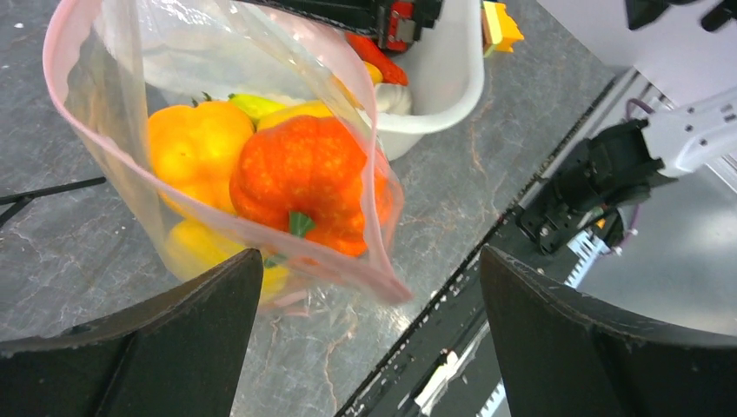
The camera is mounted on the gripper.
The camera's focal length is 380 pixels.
I want to know how far the spot at (394, 393) is from the camera. (Unit: cm) Answer in a sentence.
=> From where the picture was taken, the spot at (394, 393) is about 39.9 cm away.
the spot at (362, 314) vs the spot at (680, 198), which is further away
Answer in a sentence.
=> Between the spot at (362, 314) and the spot at (680, 198), the more distant from the lens is the spot at (680, 198).
For the spot at (315, 150) and the spot at (461, 182), whose distance to the camera is larger? Answer in a sentence.
=> Of the spot at (315, 150) and the spot at (461, 182), the more remote from the camera is the spot at (461, 182).
is the camera less than 110 cm away from the spot at (400, 232)
Write 1 for yes and 0 for no.
=> 1
How much distance lies between the spot at (394, 393) and the spot at (315, 150), point to point in cm? Answer in a sentence.
=> Going straight from the spot at (394, 393) to the spot at (315, 150) covers 32.2 cm.
How far does the spot at (81, 250) lie from the point of view of this shot in cm? Answer in a sentence.
=> In this image, the depth of the spot at (81, 250) is roughly 36.8 cm.
